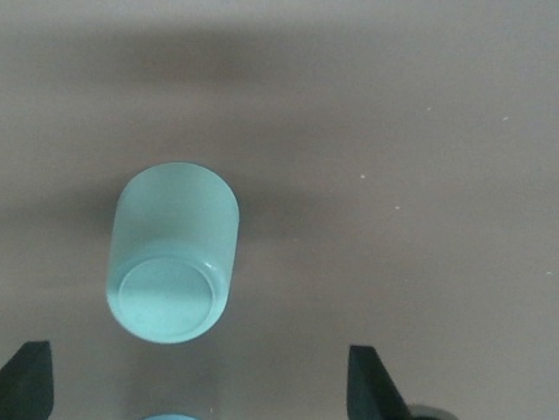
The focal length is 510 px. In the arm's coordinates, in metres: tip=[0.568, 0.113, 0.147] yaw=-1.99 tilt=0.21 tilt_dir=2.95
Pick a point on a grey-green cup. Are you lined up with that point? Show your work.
Grey-green cup: pixel (170, 258)
Going straight down, the gripper lands at: (205, 260)
Offset right in the picture ~ -0.015 m
Offset up in the picture ~ 0.002 m
Picture right, in the arm's axes = (cos(yaw), sin(yaw)) = (cos(-1.99), sin(-1.99)) = (-0.407, -0.913)
Picture up, in the arm's axes = (-sin(yaw), cos(yaw)) = (0.913, -0.407)
Move = offset right * picture right + offset up * picture up = -0.015 * (-0.407, -0.913) + 0.002 * (0.913, -0.407) = (0.008, 0.013) m
Goal = tip + move = (0.568, 0.113) + (0.008, 0.013) = (0.576, 0.126) m
Length of the move = sqrt(0.008**2 + 0.013**2) = 0.015 m
Lined up (within 0.02 m)? 0.015 < 0.02, so yes
